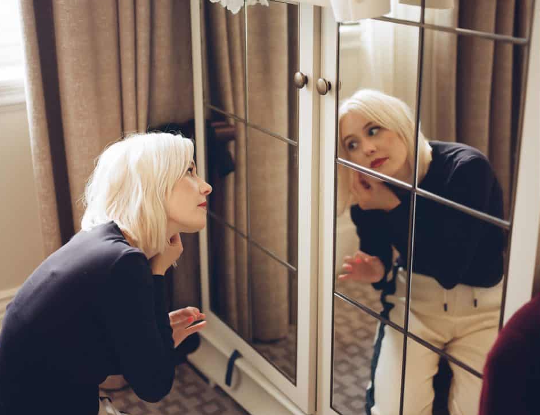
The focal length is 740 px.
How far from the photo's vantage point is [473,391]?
149 centimetres

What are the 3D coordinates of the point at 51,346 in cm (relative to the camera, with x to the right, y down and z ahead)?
(-42, 27, 142)

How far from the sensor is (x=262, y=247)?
204 cm

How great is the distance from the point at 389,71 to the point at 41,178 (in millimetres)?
1025

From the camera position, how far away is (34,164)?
200 centimetres

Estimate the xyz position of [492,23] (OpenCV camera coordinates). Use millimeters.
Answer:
(374, -309, 1242)

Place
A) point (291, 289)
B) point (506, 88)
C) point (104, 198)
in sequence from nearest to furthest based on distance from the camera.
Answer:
1. point (506, 88)
2. point (104, 198)
3. point (291, 289)

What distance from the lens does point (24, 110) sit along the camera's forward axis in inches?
81.6

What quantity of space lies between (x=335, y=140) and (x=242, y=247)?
1.92 feet

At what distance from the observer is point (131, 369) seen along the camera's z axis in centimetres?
148

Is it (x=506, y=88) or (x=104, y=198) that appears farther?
(x=104, y=198)

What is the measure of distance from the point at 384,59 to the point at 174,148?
46cm

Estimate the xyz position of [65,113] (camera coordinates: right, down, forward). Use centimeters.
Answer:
(-55, -25, 198)

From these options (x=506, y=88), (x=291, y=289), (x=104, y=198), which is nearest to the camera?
(x=506, y=88)

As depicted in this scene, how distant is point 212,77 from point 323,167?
0.53m

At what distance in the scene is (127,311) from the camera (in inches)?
56.4

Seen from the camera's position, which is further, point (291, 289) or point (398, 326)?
point (291, 289)

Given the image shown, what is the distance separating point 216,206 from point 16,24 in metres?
0.80

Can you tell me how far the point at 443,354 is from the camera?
151cm

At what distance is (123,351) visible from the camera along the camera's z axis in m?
1.46

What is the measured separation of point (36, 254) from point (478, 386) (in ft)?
4.53

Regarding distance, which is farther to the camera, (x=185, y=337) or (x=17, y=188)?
(x=17, y=188)

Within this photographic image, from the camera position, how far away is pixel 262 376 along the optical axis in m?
2.13
